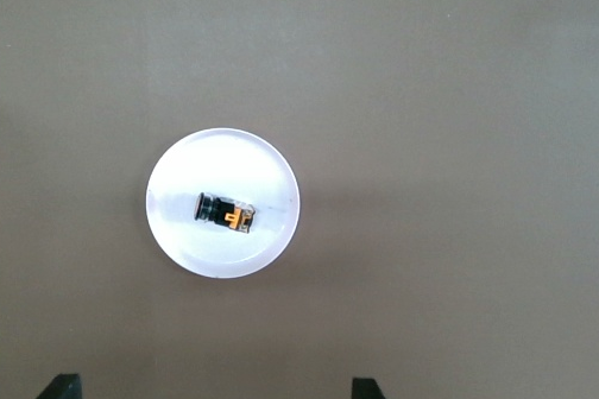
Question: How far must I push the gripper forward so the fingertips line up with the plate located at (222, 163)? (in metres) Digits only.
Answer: 0.410

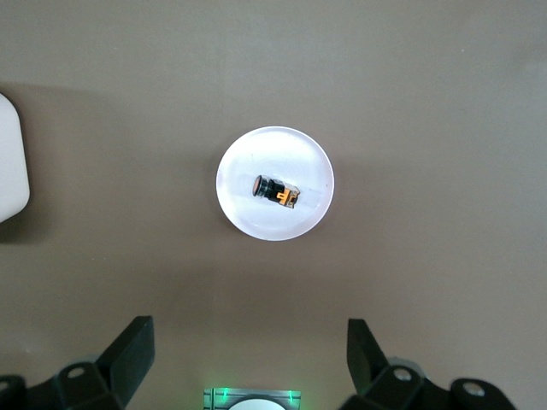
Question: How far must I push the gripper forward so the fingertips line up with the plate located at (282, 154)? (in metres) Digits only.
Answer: 0.374

